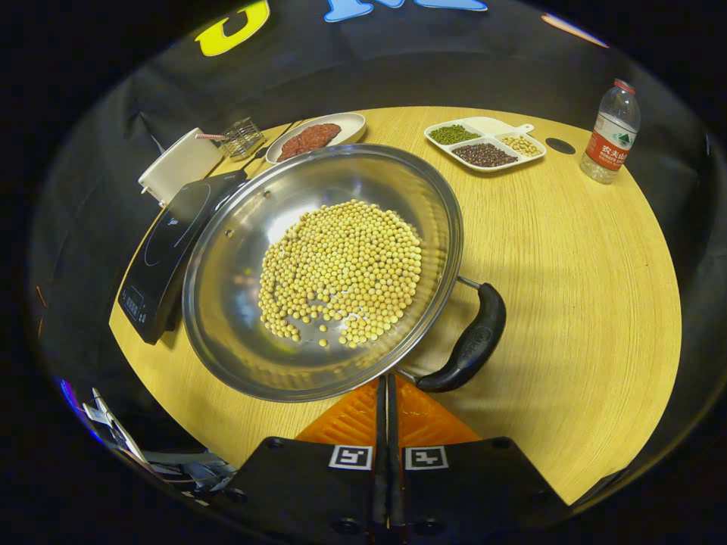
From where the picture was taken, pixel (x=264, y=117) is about 56.9 cm away.
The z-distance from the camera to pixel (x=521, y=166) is 26.1 cm.
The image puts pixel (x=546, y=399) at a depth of 13.0 cm.
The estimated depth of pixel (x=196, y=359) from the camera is 24.2 cm.
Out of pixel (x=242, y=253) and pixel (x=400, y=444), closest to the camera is pixel (x=400, y=444).
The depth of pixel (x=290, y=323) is 22.2 cm.
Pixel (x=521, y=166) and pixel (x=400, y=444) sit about 37.6 cm from each other.
